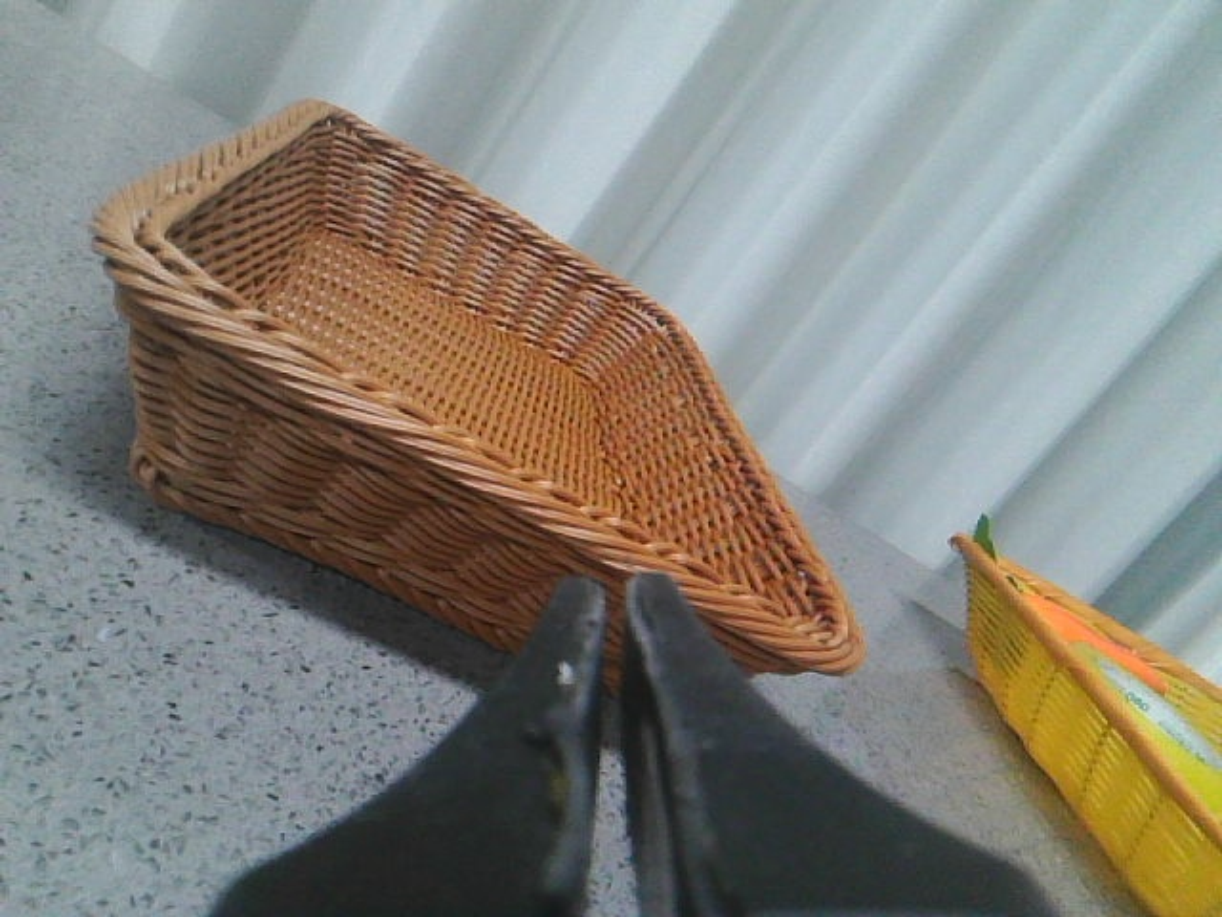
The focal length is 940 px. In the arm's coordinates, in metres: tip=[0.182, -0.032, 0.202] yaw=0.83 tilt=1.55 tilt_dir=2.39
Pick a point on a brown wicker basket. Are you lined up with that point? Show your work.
Brown wicker basket: at (440, 440)
Spot straight below the gripper: below the image
Offset right in the image ~ -0.024 m
Offset up in the image ~ 0.107 m
Image right, in the arm's axes = (cos(yaw), sin(yaw)) = (cos(0.83), sin(0.83)) = (0.675, 0.738)
Image up, in the arm's axes = (-sin(yaw), cos(yaw)) = (-0.738, 0.675)
Move = offset right * image right + offset up * image up = -0.024 * (0.675, 0.738) + 0.107 * (-0.738, 0.675) = (-0.095, 0.055) m
New position = tip + move = (0.182, -0.032) + (-0.095, 0.055) = (0.087, 0.023) m
Distance to move = sqrt((-0.095)**2 + 0.055**2) = 0.110 m
Lined up (within 0.02 m)? 0.110 >= 0.02, so no
